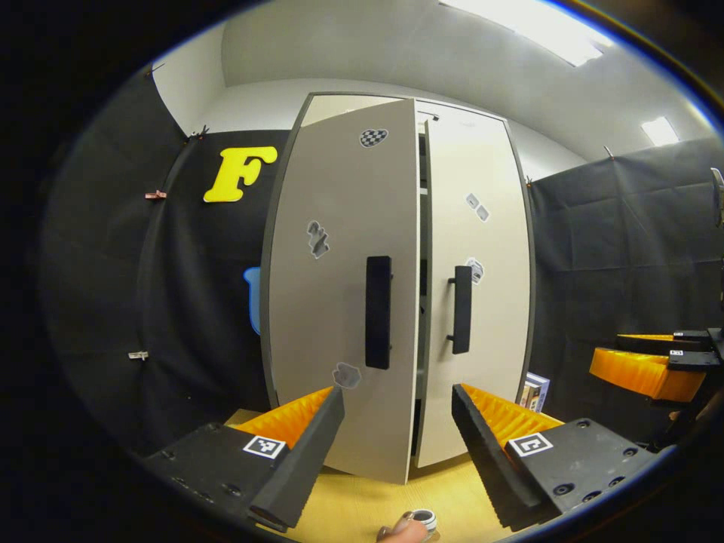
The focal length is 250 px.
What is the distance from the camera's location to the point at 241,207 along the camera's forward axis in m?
0.952

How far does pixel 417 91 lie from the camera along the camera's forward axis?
156.6cm

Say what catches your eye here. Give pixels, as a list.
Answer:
- tall pale cabinet [397,121]

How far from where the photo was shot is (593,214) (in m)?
0.711

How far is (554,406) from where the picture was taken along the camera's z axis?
71.1 centimetres

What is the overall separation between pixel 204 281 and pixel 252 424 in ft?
3.295

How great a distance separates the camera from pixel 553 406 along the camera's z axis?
0.718 metres

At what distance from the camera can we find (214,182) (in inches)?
36.09

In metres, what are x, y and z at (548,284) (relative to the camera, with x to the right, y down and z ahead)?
(0.916, 0.074, 0.931)

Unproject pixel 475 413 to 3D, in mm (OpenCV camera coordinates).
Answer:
(56, 85, 94)

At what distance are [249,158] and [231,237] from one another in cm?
46.1

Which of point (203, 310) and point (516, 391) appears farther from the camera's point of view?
point (203, 310)

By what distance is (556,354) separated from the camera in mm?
810

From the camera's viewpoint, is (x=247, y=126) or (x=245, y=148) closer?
(x=245, y=148)

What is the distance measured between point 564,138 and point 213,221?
10.955ft

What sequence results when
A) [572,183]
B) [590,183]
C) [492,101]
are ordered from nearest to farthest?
1. [590,183]
2. [572,183]
3. [492,101]

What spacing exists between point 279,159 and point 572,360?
1.778m

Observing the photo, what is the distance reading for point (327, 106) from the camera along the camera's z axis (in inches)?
18.36
